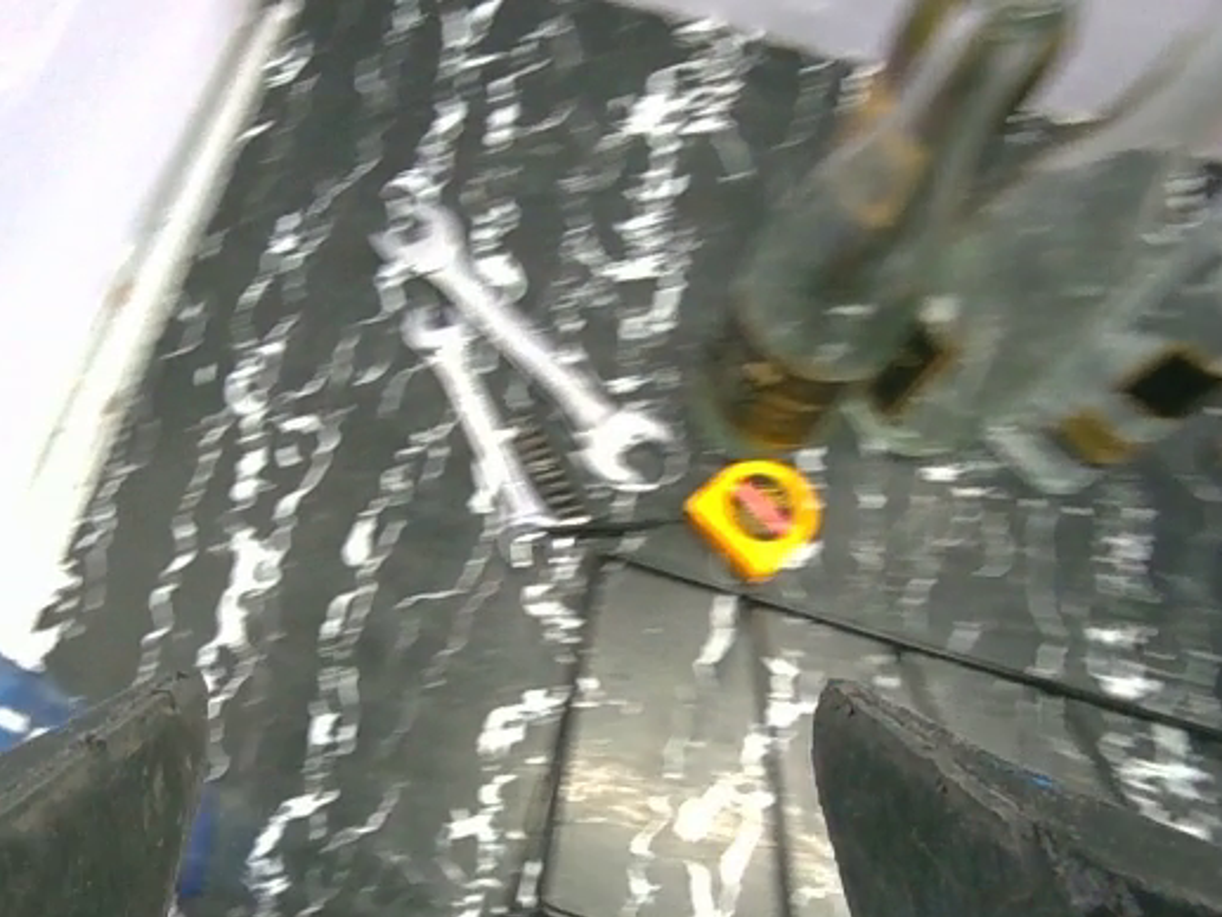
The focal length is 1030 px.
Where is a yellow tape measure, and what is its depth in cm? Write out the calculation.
Position in the image: (752, 509)
Opposite edges: (723, 472), (794, 555)
Size in pixels = sqrt((794 - 723)**2 + (555 - 472)**2) = 109 px
Physical size ~ 5.8 cm
Depth = focal length * physical size / size in pixels = 1030 * 5.8 / 109 = 54.8 cm
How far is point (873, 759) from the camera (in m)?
0.125
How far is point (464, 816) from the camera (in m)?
0.510
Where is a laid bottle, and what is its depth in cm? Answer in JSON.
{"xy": [1053, 246], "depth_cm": 44.2}
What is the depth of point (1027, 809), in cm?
9.3
